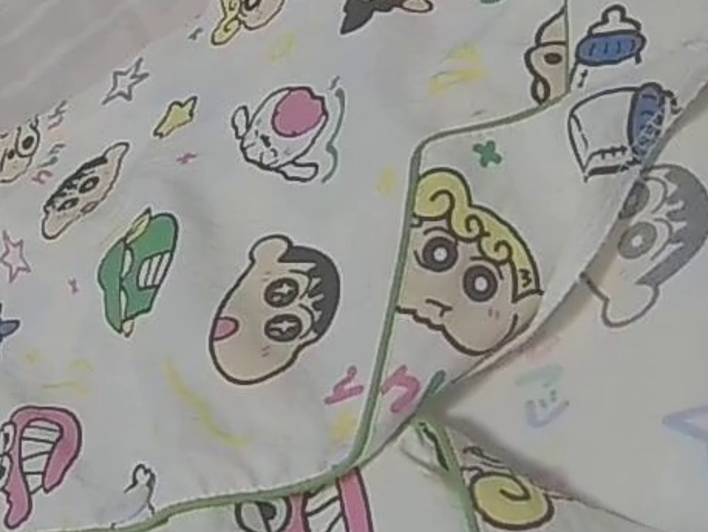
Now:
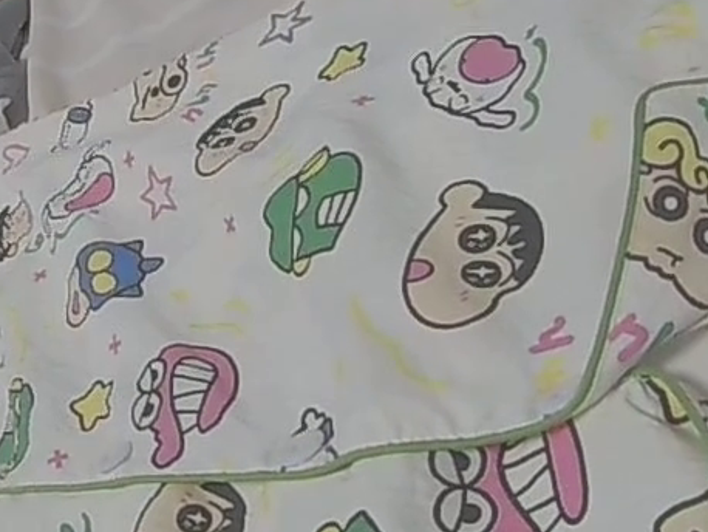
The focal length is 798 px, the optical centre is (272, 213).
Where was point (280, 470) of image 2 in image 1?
[111, 527]
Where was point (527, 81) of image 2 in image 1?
[329, 132]
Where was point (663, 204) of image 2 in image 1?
[433, 256]
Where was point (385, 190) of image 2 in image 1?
[199, 249]
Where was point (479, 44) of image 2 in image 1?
[291, 96]
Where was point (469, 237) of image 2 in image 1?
[274, 291]
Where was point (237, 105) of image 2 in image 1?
[82, 165]
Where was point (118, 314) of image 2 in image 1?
out of view
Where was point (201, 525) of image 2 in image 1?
out of view
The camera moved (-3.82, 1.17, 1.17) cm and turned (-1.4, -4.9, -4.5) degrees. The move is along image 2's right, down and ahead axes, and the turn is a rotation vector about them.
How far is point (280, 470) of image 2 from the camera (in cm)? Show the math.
In image 1: (111, 527)
Lens distortion: too large to triangulate
Depth ≈ 22.7 cm
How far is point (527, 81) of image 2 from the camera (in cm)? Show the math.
In image 1: (329, 132)
Lens distortion: too large to triangulate
Depth ≈ 24.8 cm
